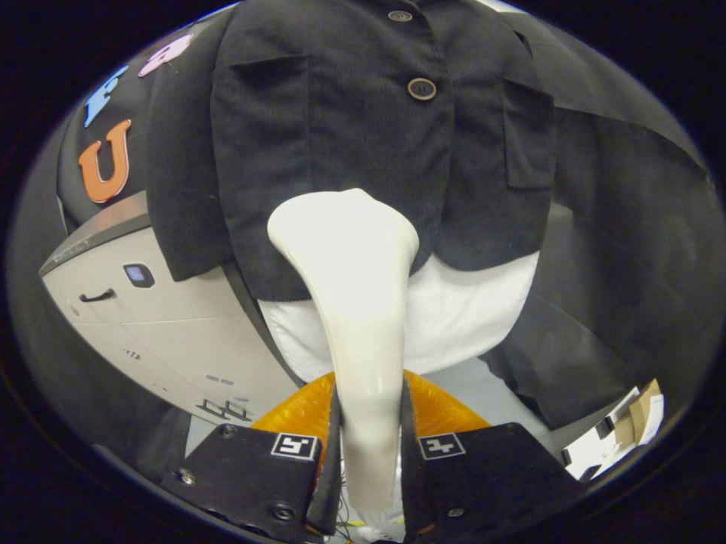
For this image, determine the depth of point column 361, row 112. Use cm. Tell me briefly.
14.3 centimetres or so.

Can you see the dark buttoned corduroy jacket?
Yes

